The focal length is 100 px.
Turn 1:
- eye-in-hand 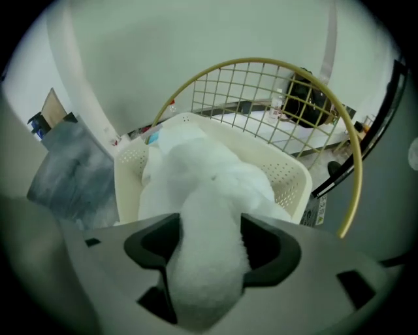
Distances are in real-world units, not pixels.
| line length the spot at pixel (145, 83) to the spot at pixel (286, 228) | 67.4 cm. |
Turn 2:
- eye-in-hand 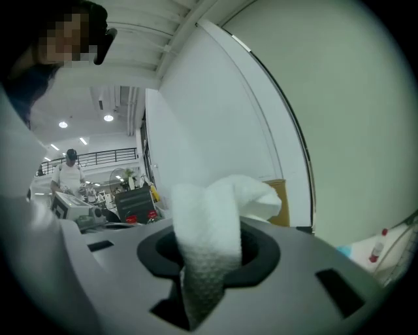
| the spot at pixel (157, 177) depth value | 183.9 cm. |
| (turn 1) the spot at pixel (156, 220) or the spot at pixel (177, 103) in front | The spot at pixel (156, 220). |
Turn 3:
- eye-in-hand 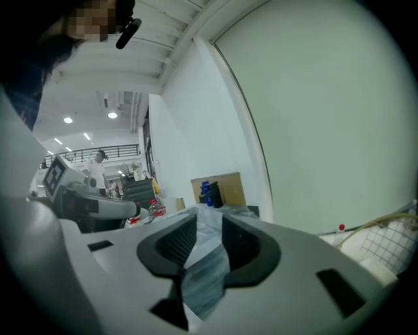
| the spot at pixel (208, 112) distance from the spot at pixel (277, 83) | 54.6 cm. |
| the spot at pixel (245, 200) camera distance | 55.9 cm. |
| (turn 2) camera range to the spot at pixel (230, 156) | 54.7 cm. |
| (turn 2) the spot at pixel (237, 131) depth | 49.1 cm. |
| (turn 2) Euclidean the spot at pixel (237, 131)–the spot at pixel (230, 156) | 13.8 cm. |
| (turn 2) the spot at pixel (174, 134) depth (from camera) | 103.0 cm. |
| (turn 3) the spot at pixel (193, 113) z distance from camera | 88.3 cm. |
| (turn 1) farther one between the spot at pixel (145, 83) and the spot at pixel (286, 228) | The spot at pixel (145, 83). |
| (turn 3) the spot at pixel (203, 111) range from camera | 77.6 cm. |
